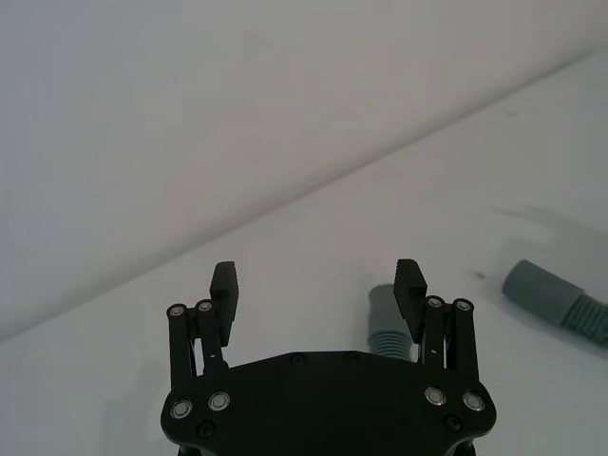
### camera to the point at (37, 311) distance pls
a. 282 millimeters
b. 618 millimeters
a. 282 millimeters

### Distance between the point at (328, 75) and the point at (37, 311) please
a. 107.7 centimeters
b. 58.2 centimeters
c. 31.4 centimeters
c. 31.4 centimeters

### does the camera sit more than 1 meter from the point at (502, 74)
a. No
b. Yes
a. No

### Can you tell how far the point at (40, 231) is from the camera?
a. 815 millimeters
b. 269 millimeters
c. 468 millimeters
b. 269 millimeters

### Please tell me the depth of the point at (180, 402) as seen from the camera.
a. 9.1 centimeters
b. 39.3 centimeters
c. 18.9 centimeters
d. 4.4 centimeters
a. 9.1 centimeters

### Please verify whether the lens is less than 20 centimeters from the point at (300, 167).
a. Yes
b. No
b. No

